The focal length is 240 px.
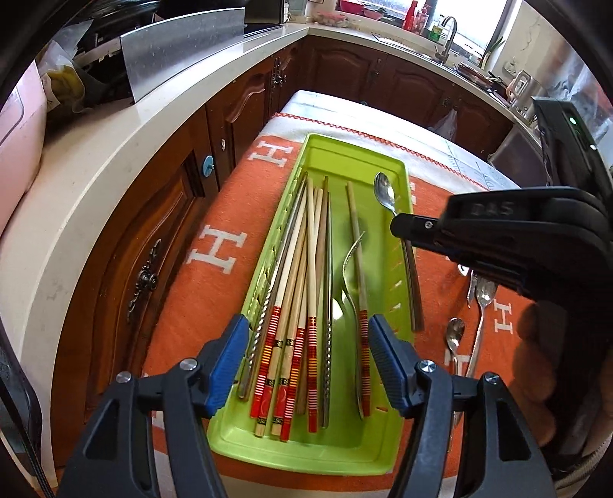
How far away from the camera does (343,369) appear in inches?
6.77

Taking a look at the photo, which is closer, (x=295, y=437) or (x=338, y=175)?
(x=295, y=437)

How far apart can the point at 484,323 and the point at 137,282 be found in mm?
411

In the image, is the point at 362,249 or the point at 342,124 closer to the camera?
the point at 362,249

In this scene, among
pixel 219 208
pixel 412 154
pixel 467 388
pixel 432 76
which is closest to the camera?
pixel 467 388

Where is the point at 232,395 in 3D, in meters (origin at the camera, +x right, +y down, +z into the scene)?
(-0.050, 0.093, 0.138)

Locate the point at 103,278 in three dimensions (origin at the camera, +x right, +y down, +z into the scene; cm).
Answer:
(-19.4, 1.7, 16.5)

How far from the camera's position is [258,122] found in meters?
0.535

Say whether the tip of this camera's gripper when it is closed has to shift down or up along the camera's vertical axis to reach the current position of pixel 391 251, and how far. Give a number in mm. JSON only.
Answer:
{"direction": "up", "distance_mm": 43}

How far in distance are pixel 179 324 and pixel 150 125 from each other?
0.178m

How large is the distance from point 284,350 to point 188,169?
0.285m

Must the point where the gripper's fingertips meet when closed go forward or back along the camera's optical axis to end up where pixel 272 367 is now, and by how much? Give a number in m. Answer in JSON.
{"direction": "forward", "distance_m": 0.028}

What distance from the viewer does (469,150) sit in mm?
938

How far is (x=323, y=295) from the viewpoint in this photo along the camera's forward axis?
0.196 m

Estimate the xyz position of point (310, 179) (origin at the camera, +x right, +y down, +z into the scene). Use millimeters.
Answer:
(6, -89, 248)

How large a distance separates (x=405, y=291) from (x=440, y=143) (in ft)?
1.333

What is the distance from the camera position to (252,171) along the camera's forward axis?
25.6 cm

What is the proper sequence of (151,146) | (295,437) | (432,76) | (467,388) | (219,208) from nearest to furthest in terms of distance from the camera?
(467,388) < (295,437) < (151,146) < (219,208) < (432,76)

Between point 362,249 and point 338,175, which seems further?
point 338,175

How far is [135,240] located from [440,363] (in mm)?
344

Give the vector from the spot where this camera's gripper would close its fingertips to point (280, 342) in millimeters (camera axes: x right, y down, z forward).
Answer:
(-18, 27, 38)

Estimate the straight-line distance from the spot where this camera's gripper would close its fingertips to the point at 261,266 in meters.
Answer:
0.048

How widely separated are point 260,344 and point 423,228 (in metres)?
0.141

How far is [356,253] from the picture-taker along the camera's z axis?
0.218 metres

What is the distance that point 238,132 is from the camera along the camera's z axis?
1.428ft

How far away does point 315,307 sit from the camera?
182 millimetres

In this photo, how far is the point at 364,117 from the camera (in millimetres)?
379
